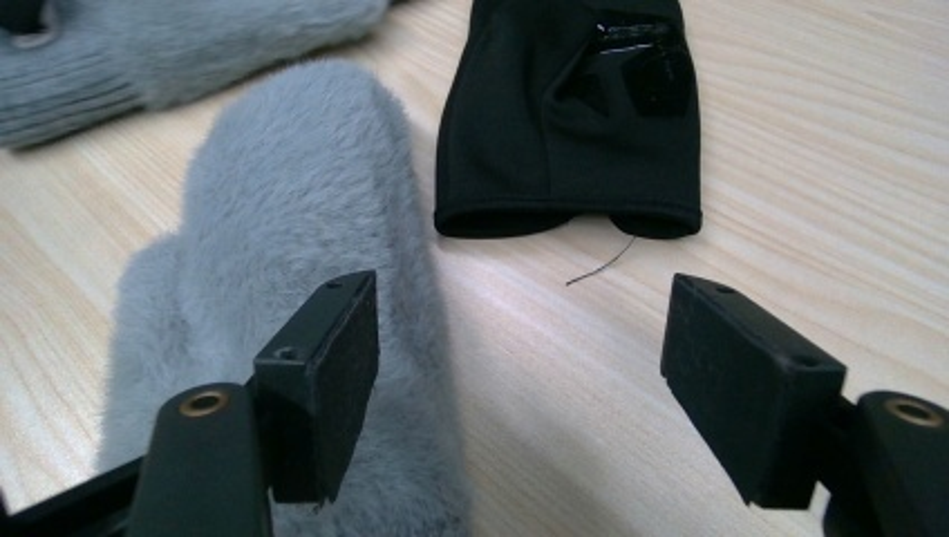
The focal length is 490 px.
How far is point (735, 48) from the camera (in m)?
0.223
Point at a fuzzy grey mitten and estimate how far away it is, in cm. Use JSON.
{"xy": [301, 209], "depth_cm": 15.1}
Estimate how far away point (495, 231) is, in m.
0.174
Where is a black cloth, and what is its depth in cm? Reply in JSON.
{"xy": [567, 133], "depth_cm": 17.8}
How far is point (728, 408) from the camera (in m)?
0.076
